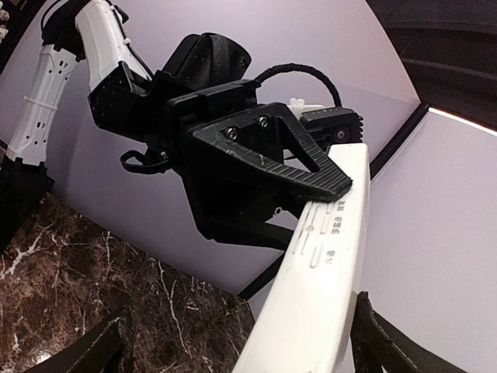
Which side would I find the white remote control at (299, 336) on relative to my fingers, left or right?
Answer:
right
